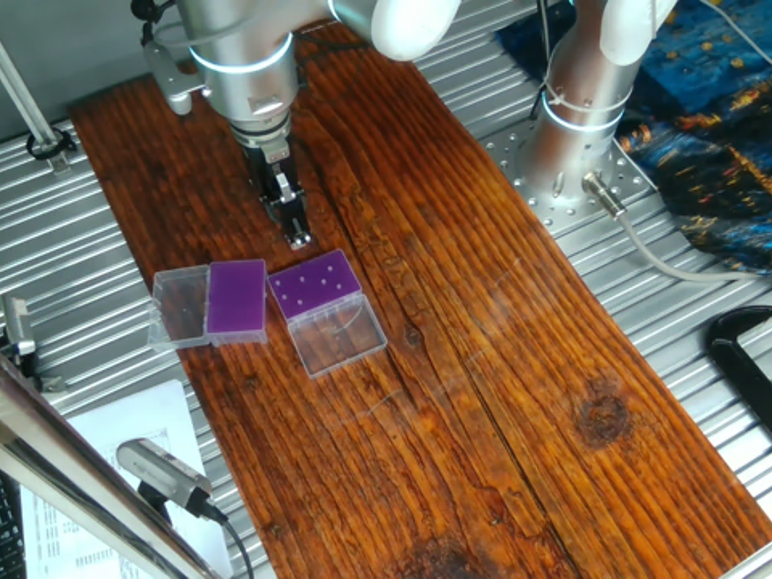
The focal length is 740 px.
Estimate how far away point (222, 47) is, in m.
0.685
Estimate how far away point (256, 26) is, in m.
0.675
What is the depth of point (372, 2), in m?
0.646
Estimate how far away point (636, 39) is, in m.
0.967
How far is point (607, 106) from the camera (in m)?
1.073
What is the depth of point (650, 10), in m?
0.931
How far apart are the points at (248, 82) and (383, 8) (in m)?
0.165
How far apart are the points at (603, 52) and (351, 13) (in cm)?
44.6
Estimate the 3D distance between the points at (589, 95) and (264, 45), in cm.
53.1
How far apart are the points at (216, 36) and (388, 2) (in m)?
0.162
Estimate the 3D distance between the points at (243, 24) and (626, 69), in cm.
57.4
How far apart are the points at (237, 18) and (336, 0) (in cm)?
9.1
